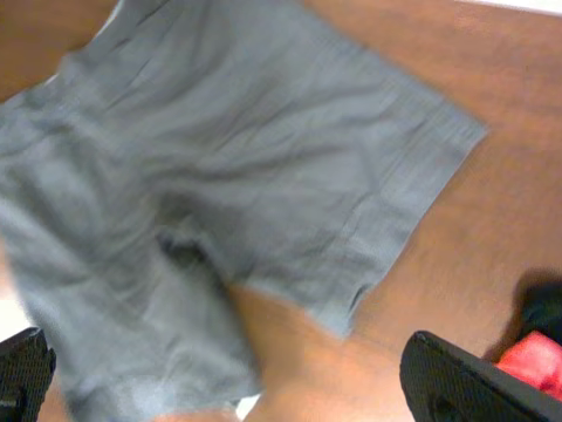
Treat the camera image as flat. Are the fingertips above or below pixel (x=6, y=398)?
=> above
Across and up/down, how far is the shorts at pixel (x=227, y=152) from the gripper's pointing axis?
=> 1 millimeter left, 63 millimeters down
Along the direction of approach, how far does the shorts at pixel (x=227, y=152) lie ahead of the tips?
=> 396 millimeters
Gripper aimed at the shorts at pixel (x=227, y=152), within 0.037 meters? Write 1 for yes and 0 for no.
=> 0
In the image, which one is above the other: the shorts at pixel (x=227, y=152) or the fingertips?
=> the shorts at pixel (x=227, y=152)
